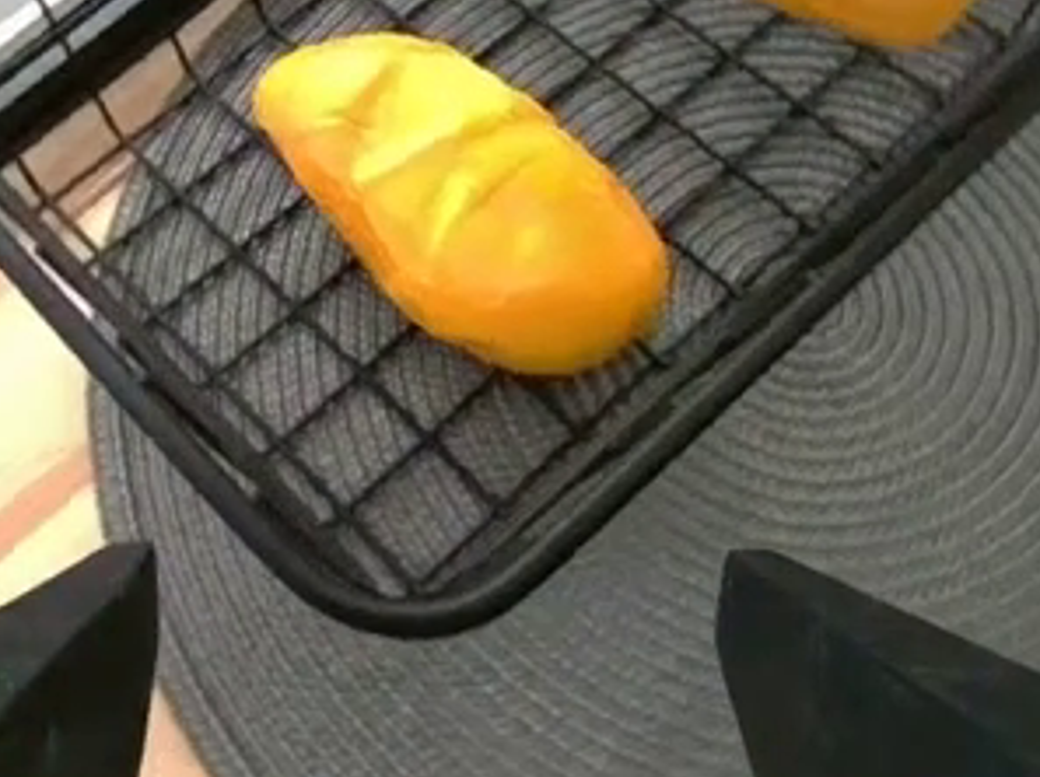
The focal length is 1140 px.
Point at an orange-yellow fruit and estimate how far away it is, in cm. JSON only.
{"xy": [495, 225], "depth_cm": 25.2}
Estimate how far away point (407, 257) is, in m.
0.257
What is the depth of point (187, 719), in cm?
26.7
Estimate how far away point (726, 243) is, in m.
0.301
